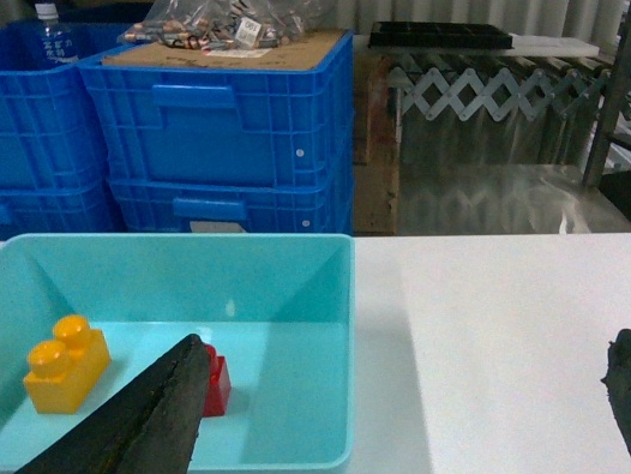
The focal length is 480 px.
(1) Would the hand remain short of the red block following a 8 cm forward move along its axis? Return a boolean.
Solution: True
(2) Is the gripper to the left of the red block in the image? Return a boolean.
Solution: False
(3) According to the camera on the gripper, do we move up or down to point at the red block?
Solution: down
